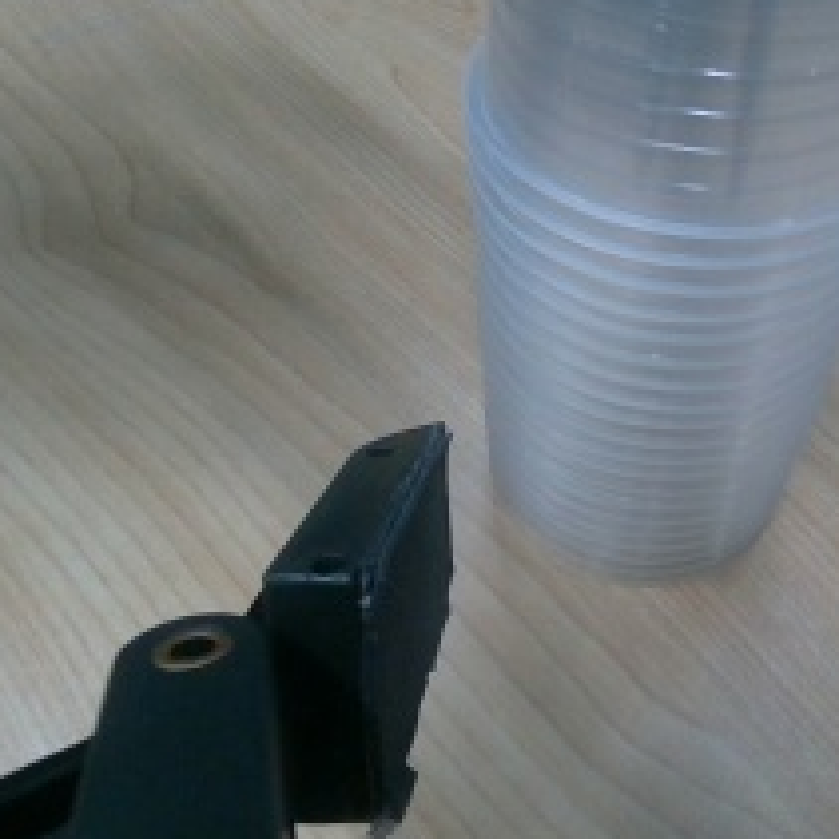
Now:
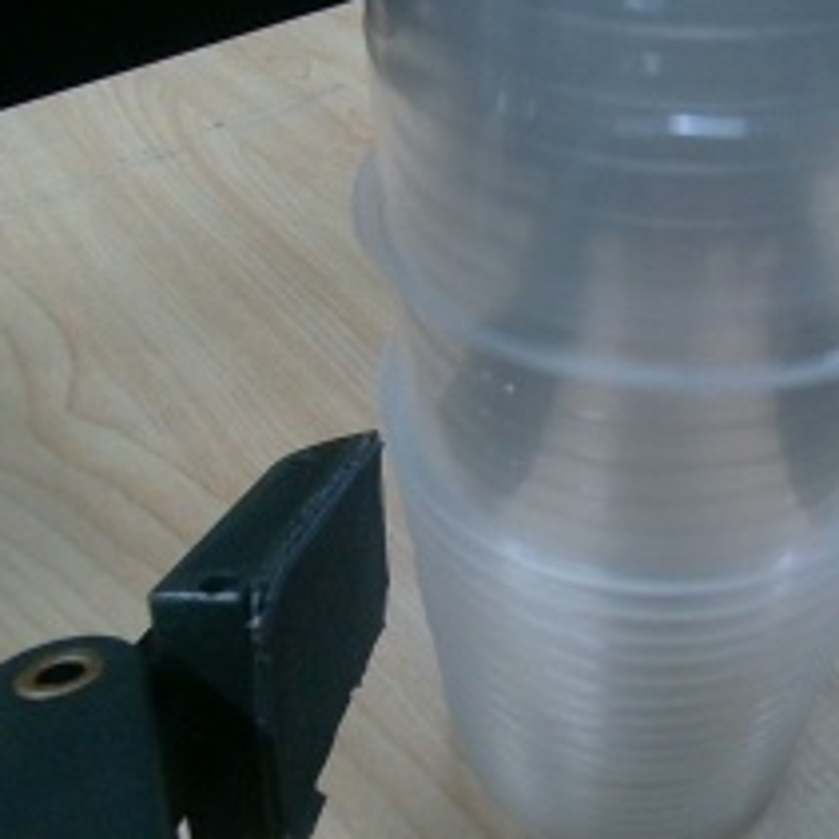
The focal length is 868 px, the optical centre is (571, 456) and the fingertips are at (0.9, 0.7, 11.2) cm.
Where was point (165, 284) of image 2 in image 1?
[211, 111]
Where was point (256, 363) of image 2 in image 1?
[302, 184]
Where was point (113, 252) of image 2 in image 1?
[160, 80]
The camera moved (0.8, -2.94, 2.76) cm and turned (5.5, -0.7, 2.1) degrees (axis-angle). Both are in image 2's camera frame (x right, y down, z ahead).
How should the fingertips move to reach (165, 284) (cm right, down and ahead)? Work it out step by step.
In image 1: (211, 111)
Lens distortion: small
Without the rotation = (211, 111) rotated by (-5.5, 0.7, -2.1) degrees = (224, 218)
Shift in y = 218 − 284 = -66 px
Pixels from centre = 218 − 456 = -238 px
Depth = (focal length × move down − pixels from centre × move ahead) ÷ shift = (868 × (-2.94) − (-238) × 2.76) ÷ (-66) = (-2551.92 − (-656.88)) ÷ (-66) = -1895.04 ÷ (-66) = 28.7 cm
Right of the camera = (x − centre x) × depth ÷ focal length = (165 − 571) × 28.7 ÷ 868 = -13.4 cm
Down from the camera = (y − centre y) × depth ÷ focal length = (284 − 456) × 28.7 ÷ 868 = -5.7 cm
Offset = (right, down, depth) − fingertips = (-13.4, -5.7, 28.7) − (0.9, 0.7, 11.2) = (-14.3, -6.4, 17.5) cm
Would closing now pinch that exact spot? no
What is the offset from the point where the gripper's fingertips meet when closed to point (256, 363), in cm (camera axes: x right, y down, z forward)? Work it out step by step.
In image 1: (302, 184)
Lens distortion: small
Without the rotation = (302, 184) rotated by (-5.5, 0.7, -2.1) degrees = (312, 283)
Shift in y = 283 − 363 = -80 px
Pixels from centre = 283 − 456 = -173 px
Depth = (focal length × move down − pixels from centre × move ahead) ÷ shift = (868 × (-2.94) − (-173) × 2.76) ÷ (-80) = (-2551.92 − (-477.48)) ÷ (-80) = -2074.44 ÷ (-80) = 25.9 cm
Right of the camera = (x − centre x) × depth ÷ focal length = (256 − 571) × 25.9 ÷ 868 = -9.4 cm
Down from the camera = (y − centre y) × depth ÷ focal length = (363 − 456) × 25.9 ÷ 868 = -2.8 cm
Offset = (right, down, depth) − fingertips = (-9.4, -2.8, 25.9) − (0.9, 0.7, 11.2) = (-10.3, -3.5, 14.7) cm
Would closing now pinch that exact spot? no
